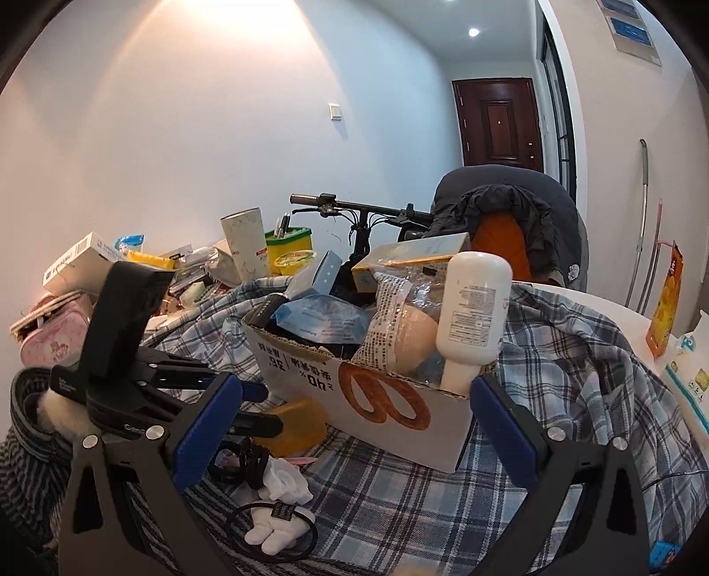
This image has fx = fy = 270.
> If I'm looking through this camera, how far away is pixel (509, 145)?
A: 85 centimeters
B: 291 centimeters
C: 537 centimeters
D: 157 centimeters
B
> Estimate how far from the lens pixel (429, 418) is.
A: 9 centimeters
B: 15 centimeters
B
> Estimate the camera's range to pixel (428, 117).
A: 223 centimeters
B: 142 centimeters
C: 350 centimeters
A
